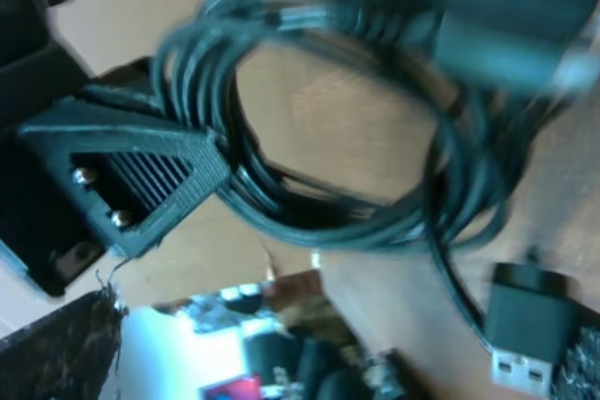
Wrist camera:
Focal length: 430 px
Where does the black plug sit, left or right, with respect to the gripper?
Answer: right
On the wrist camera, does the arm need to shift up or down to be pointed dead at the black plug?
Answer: up
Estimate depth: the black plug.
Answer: about 8.1 cm
